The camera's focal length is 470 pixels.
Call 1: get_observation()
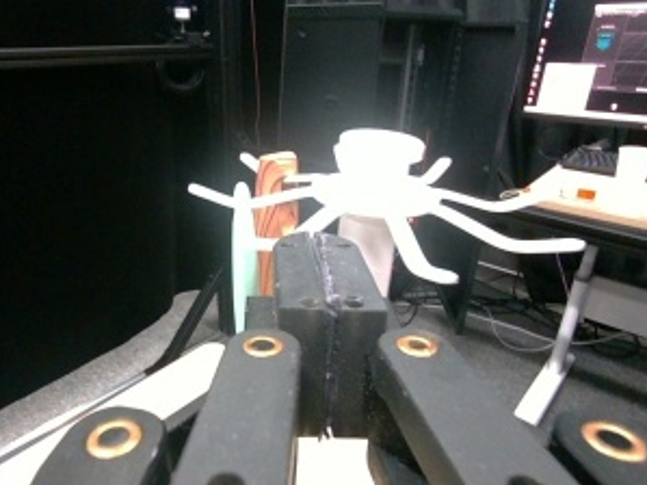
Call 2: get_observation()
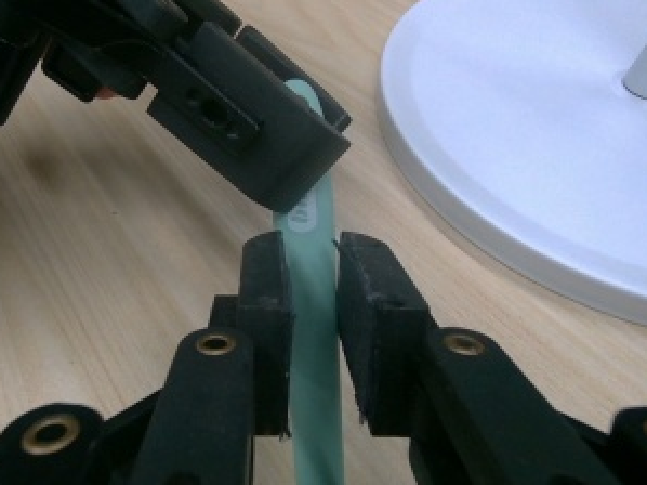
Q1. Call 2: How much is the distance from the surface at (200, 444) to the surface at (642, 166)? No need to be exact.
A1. 0.2 metres.

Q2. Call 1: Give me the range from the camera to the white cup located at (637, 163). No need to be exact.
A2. 1.2 metres.

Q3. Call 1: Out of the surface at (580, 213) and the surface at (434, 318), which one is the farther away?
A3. The surface at (434, 318).

